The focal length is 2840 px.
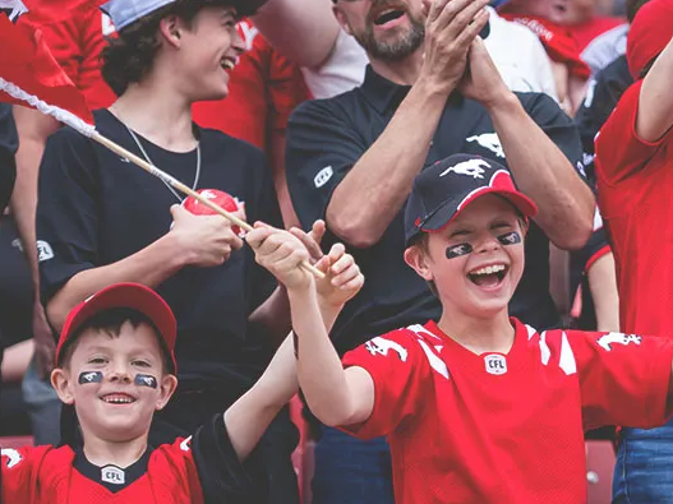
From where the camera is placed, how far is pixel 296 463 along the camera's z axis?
30.5ft

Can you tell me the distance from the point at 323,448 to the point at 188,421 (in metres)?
0.45

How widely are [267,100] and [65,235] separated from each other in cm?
247

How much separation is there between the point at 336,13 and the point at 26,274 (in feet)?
6.91

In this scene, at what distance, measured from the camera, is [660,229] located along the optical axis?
23.8 feet

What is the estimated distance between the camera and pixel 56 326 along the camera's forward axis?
7.68 meters

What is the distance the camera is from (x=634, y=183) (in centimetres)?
742

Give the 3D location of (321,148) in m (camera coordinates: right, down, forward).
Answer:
(-0.04, -0.30, 8.25)

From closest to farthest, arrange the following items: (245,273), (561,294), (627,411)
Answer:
1. (627,411)
2. (245,273)
3. (561,294)

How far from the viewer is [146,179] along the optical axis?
794cm

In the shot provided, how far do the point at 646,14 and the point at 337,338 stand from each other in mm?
1237

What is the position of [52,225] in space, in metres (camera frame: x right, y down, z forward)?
(-0.77, -0.07, 7.71)

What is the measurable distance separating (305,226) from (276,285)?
0.21 m

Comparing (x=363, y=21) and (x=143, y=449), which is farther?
(x=363, y=21)

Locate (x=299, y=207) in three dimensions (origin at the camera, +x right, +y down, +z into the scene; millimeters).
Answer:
(-108, -130, 8259)

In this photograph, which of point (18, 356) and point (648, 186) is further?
point (18, 356)

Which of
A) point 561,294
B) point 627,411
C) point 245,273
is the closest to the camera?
point 627,411

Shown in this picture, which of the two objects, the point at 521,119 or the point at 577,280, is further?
the point at 577,280

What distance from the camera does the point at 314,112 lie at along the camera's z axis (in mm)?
8447

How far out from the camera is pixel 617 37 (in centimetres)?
1139

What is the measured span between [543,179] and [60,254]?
1.32 metres

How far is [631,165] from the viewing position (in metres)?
7.38

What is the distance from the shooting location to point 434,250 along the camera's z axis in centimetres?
703
